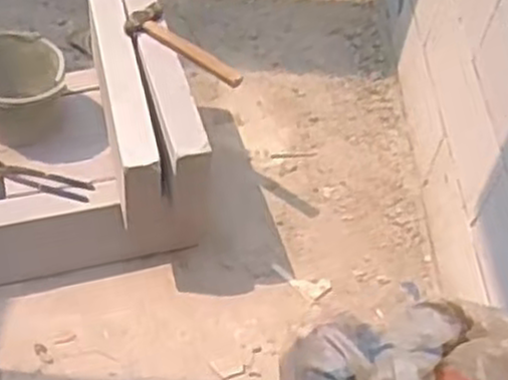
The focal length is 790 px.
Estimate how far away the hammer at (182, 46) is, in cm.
167.1
